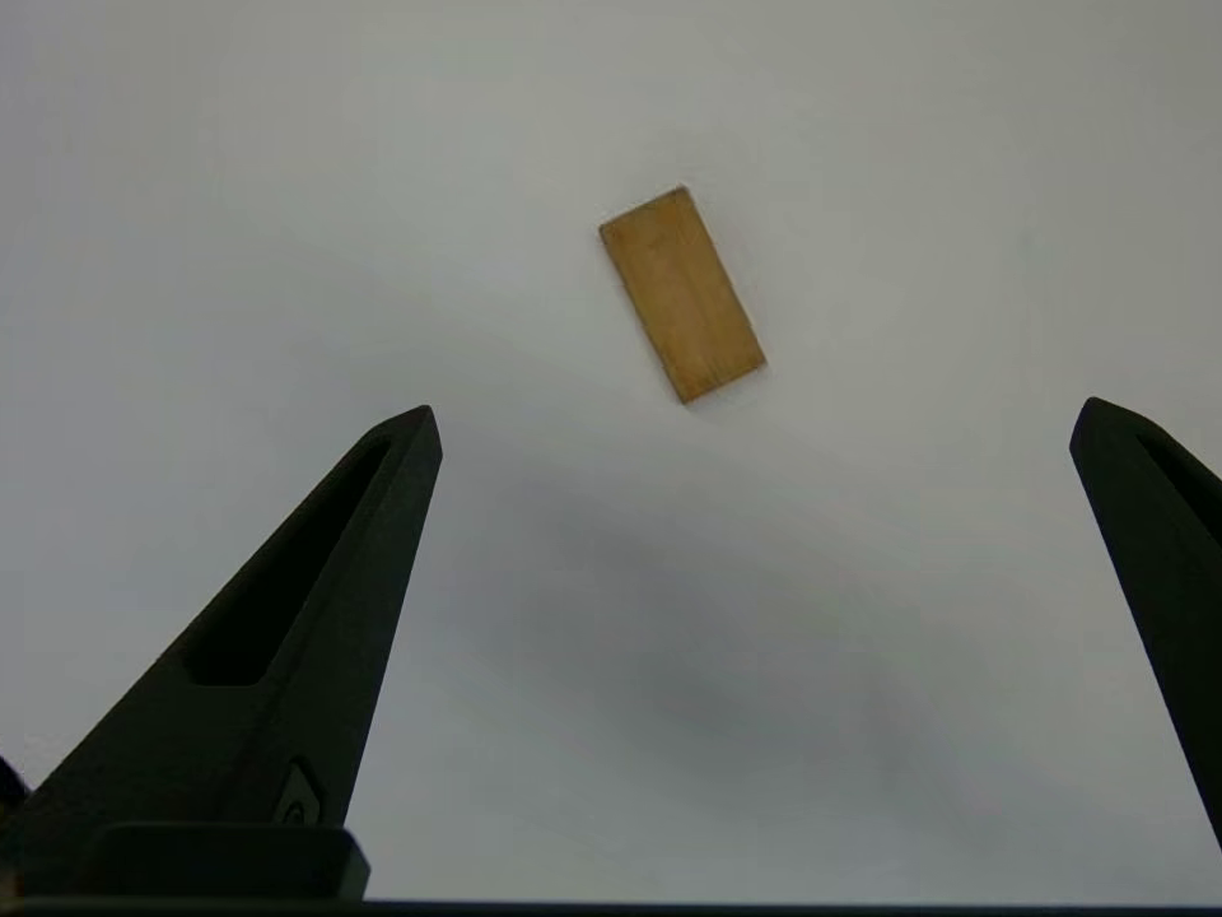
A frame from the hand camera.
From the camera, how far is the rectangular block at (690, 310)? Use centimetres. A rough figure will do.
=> 27 centimetres
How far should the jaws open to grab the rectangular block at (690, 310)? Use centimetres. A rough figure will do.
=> 3 centimetres
